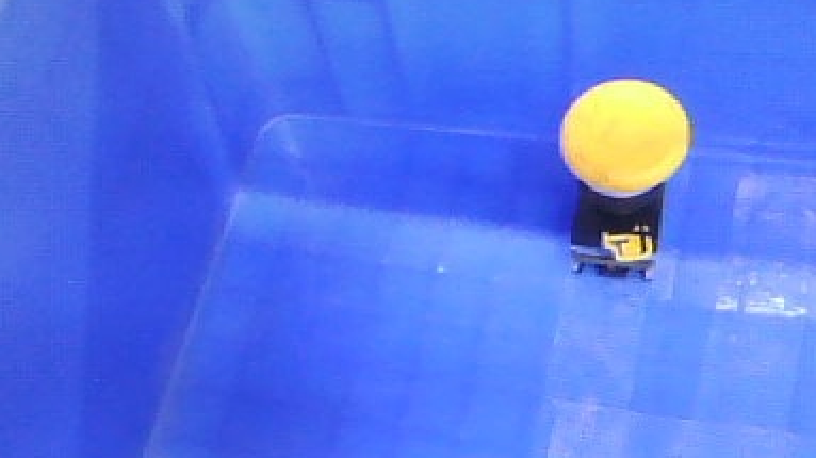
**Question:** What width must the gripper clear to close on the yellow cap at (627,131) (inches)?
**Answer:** About 1.5 inches across.

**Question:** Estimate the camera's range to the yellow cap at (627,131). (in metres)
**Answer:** Depth: 0.321 metres.

